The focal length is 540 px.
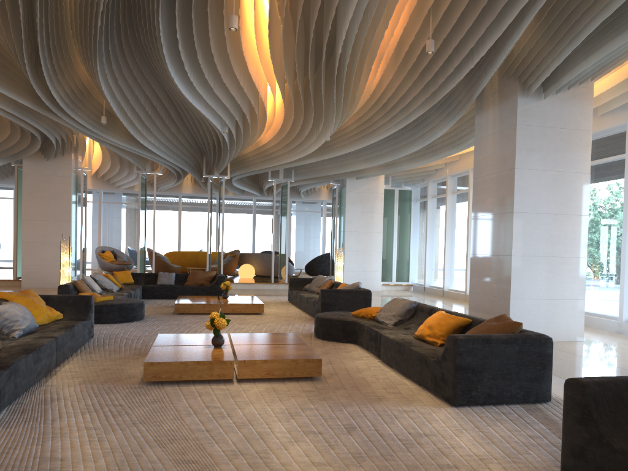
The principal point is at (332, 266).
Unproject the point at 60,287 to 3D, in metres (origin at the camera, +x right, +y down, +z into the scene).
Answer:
(-4.41, 0.34, 8.80)

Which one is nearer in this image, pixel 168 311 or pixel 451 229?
pixel 168 311

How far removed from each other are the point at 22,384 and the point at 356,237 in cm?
1342

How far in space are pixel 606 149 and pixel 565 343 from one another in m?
3.98

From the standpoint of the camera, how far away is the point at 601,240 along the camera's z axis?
9.81 metres

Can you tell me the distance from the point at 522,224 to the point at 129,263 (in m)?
16.4

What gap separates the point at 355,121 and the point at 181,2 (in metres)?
5.36

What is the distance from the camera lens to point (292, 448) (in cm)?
338

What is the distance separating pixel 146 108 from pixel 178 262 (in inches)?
432

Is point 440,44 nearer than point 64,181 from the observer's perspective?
Yes

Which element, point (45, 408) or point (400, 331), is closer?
point (45, 408)

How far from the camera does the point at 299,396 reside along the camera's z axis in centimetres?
459

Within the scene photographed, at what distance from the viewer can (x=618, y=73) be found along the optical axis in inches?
326

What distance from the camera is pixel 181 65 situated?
781cm

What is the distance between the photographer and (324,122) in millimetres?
11347

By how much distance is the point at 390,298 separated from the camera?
14625 millimetres

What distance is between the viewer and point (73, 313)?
22.3 feet

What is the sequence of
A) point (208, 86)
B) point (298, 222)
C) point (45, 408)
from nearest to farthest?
point (45, 408)
point (208, 86)
point (298, 222)

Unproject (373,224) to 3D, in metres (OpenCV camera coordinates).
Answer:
(1.28, -1.36, 17.32)

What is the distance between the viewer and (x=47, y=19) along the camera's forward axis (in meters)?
6.89

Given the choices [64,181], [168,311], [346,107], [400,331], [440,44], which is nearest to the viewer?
[400,331]

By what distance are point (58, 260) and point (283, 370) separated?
1255 centimetres

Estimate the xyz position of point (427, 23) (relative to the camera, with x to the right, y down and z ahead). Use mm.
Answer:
(1147, -2959, 6614)
